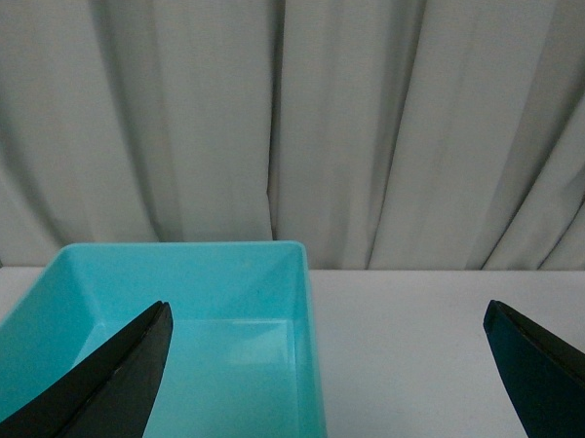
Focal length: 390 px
### The spot at (97,428) or the spot at (200,19), farther from camera?
The spot at (200,19).

### Work out how far the spot at (555,26) is from the camera's viewpoint. Report lengths in centimetres.
Approximately 36.2 centimetres.

### How far from the camera would you say the spot at (470,11) is (centimetres)?
Approximately 33.7 centimetres.

### What's the camera's distance to the spot at (539,317) (centimetres)?
Approximately 45.4 centimetres.

### Compute the depth of the spot at (173,428) in camera coordinates. Report lengths in centimetres.
Approximately 32.9 centimetres.

### Please compute the straight-line distance between the spot at (255,387) and the spot at (173,428). Report lengths in centimetres.
Approximately 8.0 centimetres.

### How far away does the spot at (255,387) sit from the point where this was shot (centimetres)?
Approximately 36.4 centimetres.

